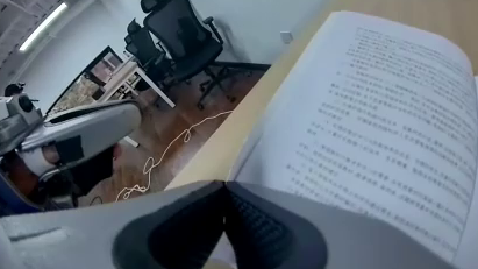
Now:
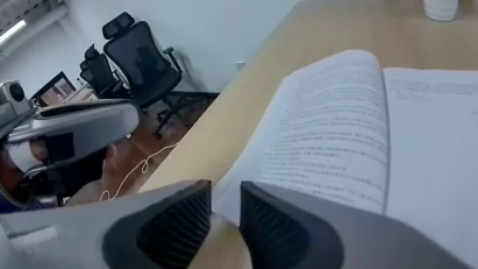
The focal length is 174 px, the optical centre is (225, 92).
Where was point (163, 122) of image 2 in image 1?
[205, 93]
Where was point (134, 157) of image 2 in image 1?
[177, 126]
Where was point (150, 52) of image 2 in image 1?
[190, 23]
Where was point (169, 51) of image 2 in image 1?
[209, 21]
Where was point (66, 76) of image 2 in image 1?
[113, 49]
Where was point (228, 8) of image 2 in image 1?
out of view
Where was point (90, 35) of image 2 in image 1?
[131, 9]
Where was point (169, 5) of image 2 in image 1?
out of view
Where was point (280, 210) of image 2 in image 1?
on the gripper
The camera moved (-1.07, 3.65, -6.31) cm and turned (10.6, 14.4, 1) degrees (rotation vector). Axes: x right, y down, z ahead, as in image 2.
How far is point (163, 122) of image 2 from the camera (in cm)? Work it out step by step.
Match in image 1: (205, 93)
Lens distortion: small
With the camera's turn undone = (205, 93) rotated by (-10.6, -14.4, -1) degrees = (158, 128)
Parallax in y = 128 - 122 = 6 px, too small to triangulate
Depth by eye ≈ 187.8 cm
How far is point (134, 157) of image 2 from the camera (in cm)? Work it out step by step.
Match in image 1: (177, 126)
Lens distortion: too large to triangulate
Depth by eye ≈ 173.0 cm
